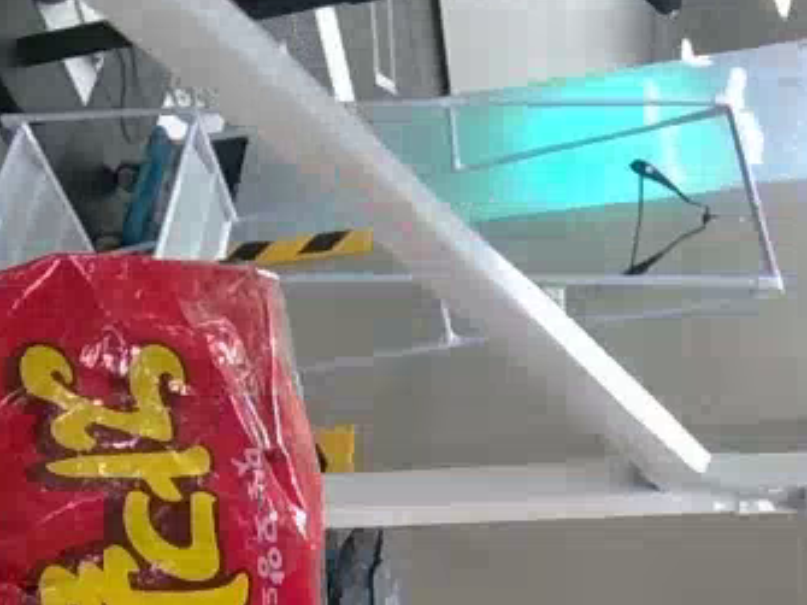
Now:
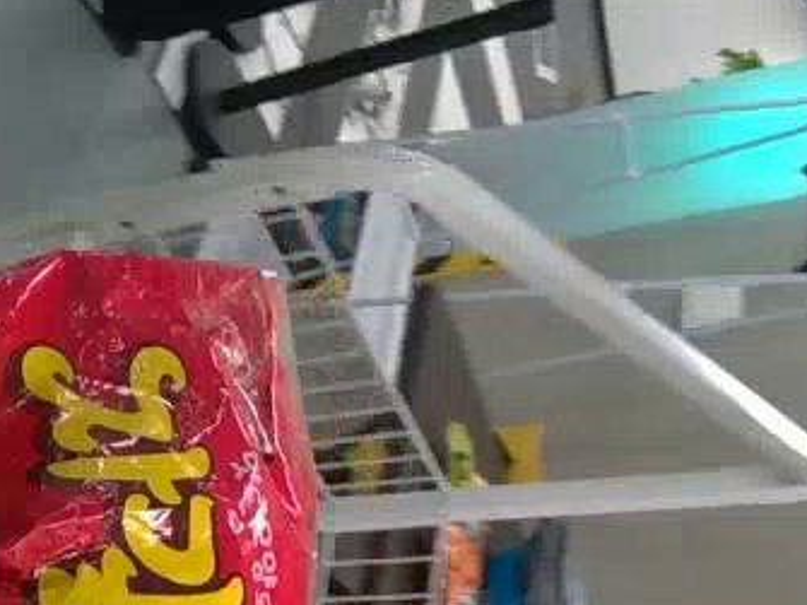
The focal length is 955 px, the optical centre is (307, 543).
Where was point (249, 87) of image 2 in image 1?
[46, 37]
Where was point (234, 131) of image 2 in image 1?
[34, 85]
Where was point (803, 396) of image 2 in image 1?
hidden
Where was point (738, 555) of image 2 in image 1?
[558, 566]
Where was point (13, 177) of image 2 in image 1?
out of view
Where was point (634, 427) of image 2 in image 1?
[456, 429]
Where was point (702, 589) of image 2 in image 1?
out of view
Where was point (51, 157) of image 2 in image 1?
out of view
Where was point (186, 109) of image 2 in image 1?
out of view
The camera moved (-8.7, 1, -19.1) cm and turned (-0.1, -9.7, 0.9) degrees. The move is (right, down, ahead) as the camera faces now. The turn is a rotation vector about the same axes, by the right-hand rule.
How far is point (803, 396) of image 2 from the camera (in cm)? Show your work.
Match in image 1: hidden, so can't triangulate
Depth by eye ~ 189.8 cm
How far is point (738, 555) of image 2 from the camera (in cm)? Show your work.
Match in image 1: (558, 566)
Lens distortion: small
Corrected for the turn = (558, 566) rotated by (0.1, 9.7, -0.9) degrees = (741, 560)
Parallax in y = 560 - 555 = 5 px, too small to triangulate
Depth by eye ~ 222.6 cm
